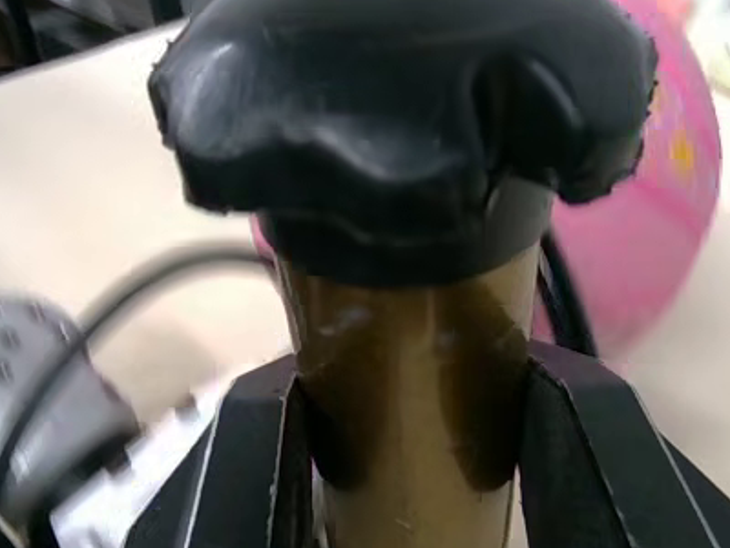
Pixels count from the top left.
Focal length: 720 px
<question>dist pixel column 382, row 364 to pixel column 369, row 252 in mm? Return JSON.</question>
<answer>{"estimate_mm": 14}</answer>
<question>How much distance separates the camera from pixel column 528, row 408 in mm? Return JSON.</question>
<answer>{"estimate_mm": 85}</answer>
<question>Which has the lower depth value, pixel column 59, row 338 or pixel column 382, row 364? Return JSON.</question>
<answer>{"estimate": "pixel column 382, row 364"}</answer>
<question>Estimate depth: pixel column 621, row 490. I need it in mm. Return JSON.</question>
<answer>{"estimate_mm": 63}</answer>
